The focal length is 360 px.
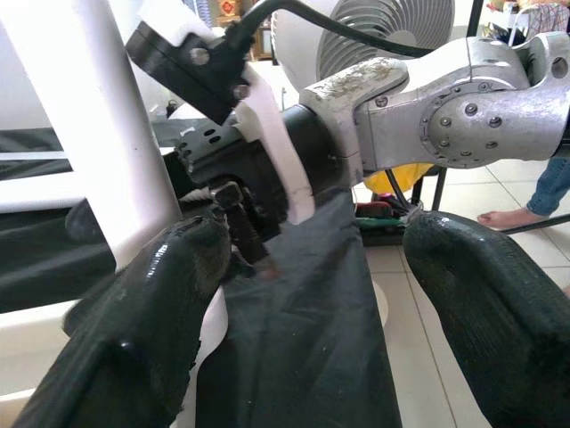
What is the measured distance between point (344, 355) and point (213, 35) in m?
0.18

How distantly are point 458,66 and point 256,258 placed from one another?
0.428ft

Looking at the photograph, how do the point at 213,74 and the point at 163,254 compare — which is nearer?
the point at 163,254

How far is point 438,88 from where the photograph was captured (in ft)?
0.55

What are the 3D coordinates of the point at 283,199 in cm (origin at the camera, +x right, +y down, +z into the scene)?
(-0.2, -0.6, 16.6)

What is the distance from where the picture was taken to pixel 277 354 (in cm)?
21.4

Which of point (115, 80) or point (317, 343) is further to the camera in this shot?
point (317, 343)

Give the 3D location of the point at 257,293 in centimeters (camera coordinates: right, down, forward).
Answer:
(-2.1, 5.6, 25.2)

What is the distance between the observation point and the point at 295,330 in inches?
8.90

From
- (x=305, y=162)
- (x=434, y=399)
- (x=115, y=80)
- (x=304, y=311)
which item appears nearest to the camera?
(x=115, y=80)

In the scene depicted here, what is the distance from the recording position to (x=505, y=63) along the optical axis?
0.546 ft

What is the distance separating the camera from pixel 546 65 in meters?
0.17

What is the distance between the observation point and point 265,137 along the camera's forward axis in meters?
0.15

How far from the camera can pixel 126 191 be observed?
133mm

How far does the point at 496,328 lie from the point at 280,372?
16.2 cm

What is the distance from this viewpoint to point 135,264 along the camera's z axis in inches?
2.78

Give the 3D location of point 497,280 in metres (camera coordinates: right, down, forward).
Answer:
(0.038, 0.012, 0.065)

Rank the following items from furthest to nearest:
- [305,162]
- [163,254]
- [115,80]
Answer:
[305,162] → [115,80] → [163,254]

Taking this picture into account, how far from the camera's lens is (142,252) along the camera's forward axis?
7.4 cm

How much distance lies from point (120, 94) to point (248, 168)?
5.5 cm

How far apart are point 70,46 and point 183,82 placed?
35 mm

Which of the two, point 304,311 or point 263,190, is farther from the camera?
point 304,311
